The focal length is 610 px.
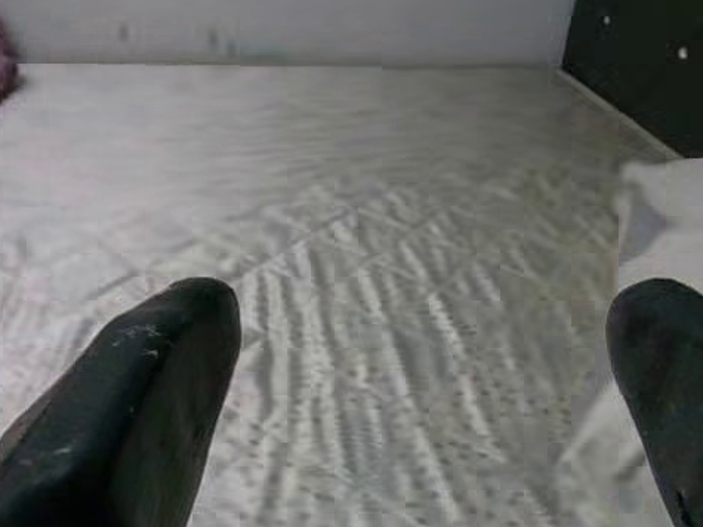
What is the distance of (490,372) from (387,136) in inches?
22.54

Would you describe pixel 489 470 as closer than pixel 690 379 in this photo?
No

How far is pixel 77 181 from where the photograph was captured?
0.88 metres

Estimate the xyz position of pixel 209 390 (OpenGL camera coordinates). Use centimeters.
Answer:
(-2.2, -1.9, -9.3)

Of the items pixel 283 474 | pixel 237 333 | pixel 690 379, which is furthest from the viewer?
pixel 283 474

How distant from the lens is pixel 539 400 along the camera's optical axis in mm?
573

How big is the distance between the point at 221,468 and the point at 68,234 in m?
0.42

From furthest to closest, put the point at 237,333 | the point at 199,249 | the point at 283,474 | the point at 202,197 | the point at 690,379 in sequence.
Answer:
the point at 202,197 > the point at 199,249 > the point at 283,474 > the point at 237,333 > the point at 690,379

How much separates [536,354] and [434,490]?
0.694 ft

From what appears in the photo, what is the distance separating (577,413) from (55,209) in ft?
2.27

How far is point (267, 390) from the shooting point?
571 mm

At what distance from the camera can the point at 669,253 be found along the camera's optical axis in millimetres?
568

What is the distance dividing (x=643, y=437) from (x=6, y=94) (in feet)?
4.15

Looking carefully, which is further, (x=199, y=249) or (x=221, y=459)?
(x=199, y=249)

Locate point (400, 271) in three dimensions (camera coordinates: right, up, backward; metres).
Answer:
(0.061, -0.011, -0.737)

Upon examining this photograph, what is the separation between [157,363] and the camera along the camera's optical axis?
7.1 centimetres

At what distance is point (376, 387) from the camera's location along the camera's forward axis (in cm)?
57.9

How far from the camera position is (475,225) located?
2.746 ft

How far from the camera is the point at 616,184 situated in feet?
3.17

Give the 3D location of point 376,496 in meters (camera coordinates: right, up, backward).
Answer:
(0.021, -0.189, -0.481)

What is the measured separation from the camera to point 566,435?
1.763ft

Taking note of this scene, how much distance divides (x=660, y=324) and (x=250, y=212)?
0.78 meters

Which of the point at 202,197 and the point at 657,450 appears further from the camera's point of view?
the point at 202,197
